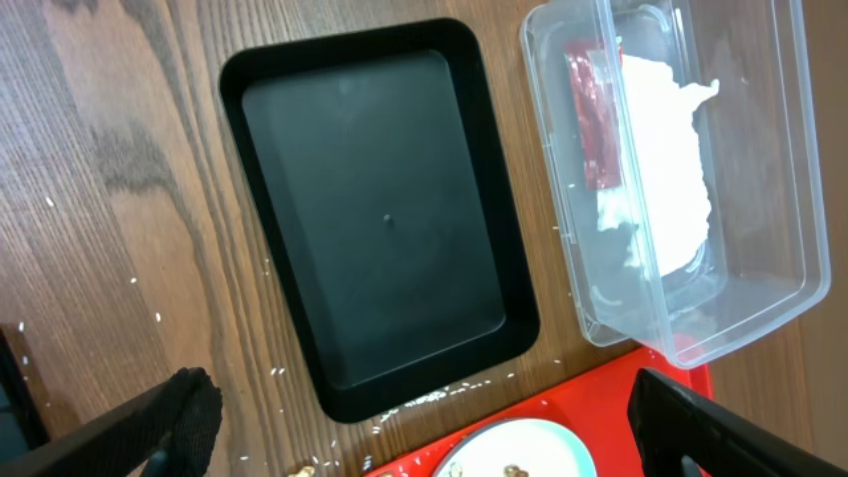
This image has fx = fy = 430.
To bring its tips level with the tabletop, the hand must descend 0.26 m.
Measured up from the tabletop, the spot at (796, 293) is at 0.10 m.
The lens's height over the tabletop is 0.35 m.
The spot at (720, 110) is 0.03 m above the tabletop.
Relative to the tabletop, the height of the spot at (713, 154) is 0.02 m.
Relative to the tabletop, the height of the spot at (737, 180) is 0.04 m.
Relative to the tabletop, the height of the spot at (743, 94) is 0.06 m.
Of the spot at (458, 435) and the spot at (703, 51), the spot at (458, 435) is lower.
